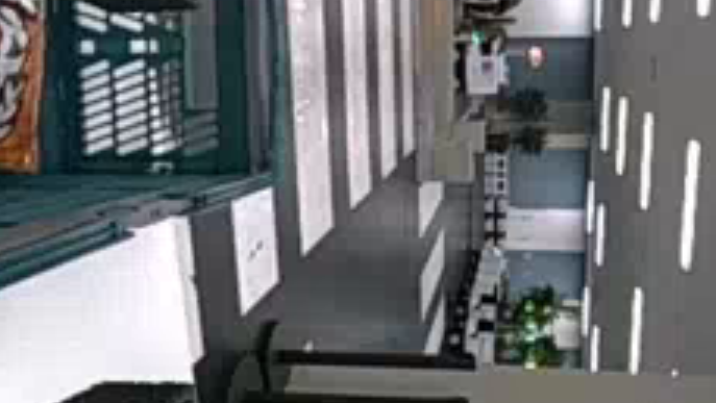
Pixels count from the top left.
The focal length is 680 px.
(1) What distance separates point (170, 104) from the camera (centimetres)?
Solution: About 50.1 cm.
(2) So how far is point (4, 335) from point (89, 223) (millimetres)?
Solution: About 225 mm.
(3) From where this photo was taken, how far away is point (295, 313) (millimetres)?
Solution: About 3340 mm.
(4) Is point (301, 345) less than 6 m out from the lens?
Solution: Yes.
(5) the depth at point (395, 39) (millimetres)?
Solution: About 5572 mm.
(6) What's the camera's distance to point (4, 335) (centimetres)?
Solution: About 47.4 cm.
